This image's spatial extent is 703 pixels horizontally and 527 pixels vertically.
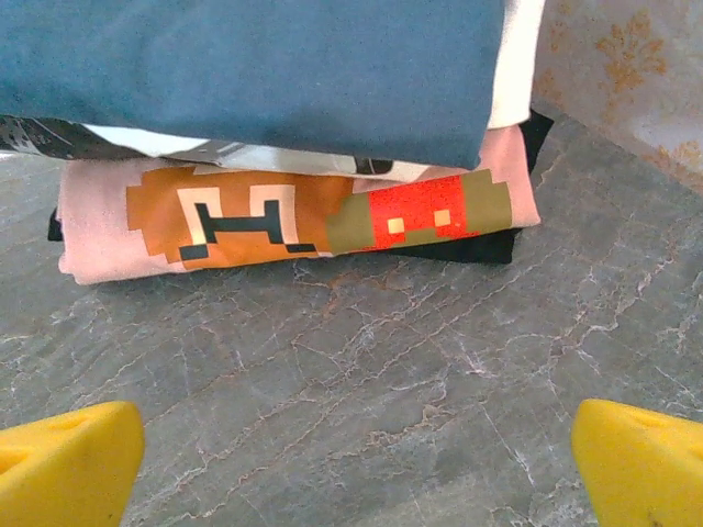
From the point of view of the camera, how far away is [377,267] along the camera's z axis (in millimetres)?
228

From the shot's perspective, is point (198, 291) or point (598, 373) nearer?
point (598, 373)

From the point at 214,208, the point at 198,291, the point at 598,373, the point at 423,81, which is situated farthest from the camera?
the point at 198,291

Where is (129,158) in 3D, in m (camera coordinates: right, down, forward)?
(-0.108, -0.048, 0.203)

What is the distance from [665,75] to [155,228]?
32.1 centimetres

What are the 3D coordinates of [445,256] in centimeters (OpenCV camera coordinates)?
(4.6, -0.2, 22.1)

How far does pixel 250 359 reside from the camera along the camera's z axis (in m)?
0.197

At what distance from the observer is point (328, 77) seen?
0.142m

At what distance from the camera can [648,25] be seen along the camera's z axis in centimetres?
27.6

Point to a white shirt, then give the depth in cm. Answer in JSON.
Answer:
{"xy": [514, 77], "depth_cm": 18.3}

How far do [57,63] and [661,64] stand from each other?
332 mm

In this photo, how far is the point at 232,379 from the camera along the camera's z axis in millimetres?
191

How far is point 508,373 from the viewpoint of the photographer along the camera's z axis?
0.584 feet

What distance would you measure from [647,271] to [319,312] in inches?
6.33

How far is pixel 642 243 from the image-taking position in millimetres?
220

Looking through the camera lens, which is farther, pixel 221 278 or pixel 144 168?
pixel 221 278

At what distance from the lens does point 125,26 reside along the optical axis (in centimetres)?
14.7

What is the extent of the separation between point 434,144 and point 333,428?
115mm
